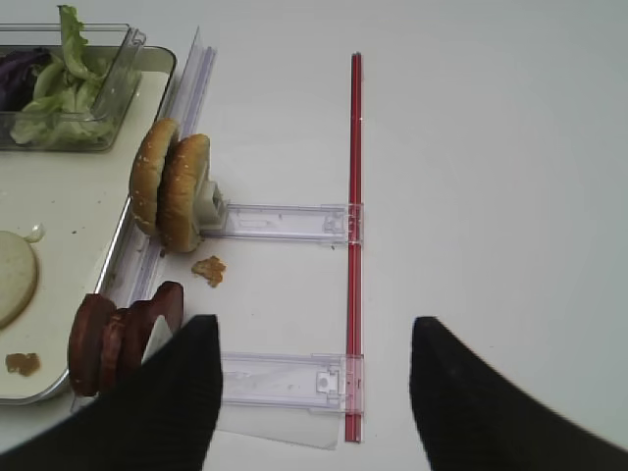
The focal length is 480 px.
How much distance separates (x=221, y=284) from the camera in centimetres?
37.1

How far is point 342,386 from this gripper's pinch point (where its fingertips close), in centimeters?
22.0

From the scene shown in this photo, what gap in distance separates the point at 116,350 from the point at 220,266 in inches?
4.39

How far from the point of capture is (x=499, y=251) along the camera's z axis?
0.38 m

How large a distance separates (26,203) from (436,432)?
0.42m

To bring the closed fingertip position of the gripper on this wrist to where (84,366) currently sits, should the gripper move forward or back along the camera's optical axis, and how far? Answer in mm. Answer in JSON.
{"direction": "forward", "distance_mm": 152}

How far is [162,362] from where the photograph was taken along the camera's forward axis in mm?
93

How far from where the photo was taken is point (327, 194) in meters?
0.42

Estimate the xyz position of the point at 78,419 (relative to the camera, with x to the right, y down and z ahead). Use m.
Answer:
(-0.037, 0.031, 0.075)

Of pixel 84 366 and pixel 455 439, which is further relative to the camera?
pixel 84 366

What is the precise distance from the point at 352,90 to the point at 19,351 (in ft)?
1.21

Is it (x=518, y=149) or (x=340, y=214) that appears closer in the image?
(x=340, y=214)

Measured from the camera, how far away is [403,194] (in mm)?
417

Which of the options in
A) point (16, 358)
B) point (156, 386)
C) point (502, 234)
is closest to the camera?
point (156, 386)

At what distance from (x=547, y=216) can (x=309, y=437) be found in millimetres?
259

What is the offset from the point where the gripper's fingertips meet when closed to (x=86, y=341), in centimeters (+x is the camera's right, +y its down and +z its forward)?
(-13.1, 3.6, 15.6)

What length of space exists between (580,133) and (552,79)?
78 mm

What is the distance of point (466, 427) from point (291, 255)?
0.983 ft

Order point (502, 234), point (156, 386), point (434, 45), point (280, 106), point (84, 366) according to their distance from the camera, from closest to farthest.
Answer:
point (156, 386) → point (84, 366) → point (502, 234) → point (280, 106) → point (434, 45)

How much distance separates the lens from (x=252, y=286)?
369 millimetres

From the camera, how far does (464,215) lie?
0.40 m

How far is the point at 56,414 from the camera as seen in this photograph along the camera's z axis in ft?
1.04

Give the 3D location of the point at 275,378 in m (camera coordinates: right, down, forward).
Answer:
(-0.028, 0.108, 0.328)

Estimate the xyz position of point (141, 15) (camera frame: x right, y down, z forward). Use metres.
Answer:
(-0.209, -0.246, 0.579)

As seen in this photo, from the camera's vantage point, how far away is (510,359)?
334 mm

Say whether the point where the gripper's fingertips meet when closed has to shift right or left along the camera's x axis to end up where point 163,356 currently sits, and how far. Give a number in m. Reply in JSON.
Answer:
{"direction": "left", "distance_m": 0.030}

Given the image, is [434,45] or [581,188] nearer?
[581,188]
